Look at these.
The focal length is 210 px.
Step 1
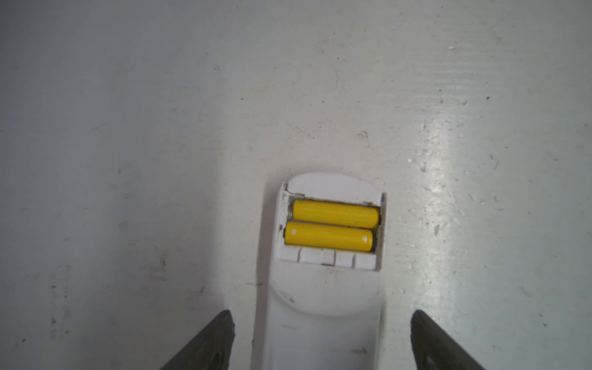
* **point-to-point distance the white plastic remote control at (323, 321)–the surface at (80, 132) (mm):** 167
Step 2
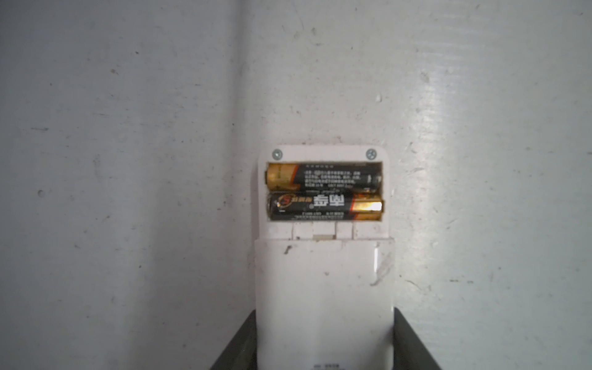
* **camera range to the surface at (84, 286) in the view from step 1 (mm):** 117
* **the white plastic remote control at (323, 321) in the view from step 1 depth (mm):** 100
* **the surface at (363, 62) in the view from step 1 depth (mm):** 118
